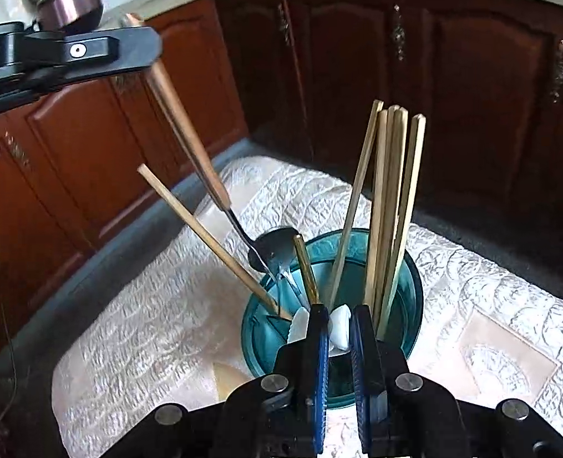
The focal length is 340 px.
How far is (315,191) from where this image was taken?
0.400m

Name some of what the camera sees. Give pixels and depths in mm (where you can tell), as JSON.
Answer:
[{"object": "white spoon", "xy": [340, 327]}, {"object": "fork", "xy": [196, 152]}, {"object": "teal utensil cup", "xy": [401, 307], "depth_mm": 211}]

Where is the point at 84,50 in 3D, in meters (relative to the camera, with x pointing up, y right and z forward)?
(0.068, -0.080, 0.104)

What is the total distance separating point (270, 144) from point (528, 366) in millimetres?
1348

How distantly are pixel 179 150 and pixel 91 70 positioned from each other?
4.176 feet

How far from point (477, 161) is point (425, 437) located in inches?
35.28

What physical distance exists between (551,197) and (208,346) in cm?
83.8

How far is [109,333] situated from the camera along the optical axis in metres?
0.383

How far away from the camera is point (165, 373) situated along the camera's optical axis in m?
0.333

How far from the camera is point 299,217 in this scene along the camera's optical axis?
392 millimetres

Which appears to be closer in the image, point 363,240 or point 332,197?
point 363,240

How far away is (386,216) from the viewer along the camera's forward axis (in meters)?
0.205

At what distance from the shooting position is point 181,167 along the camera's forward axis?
53.44 inches

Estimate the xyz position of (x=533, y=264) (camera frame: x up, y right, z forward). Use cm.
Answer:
(-11.0, 75.8, 83.2)

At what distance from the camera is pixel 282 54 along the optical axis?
103.3 centimetres

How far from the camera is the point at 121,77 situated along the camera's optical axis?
3.281 feet

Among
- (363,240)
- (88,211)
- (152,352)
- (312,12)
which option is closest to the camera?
(363,240)

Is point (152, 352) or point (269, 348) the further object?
point (152, 352)
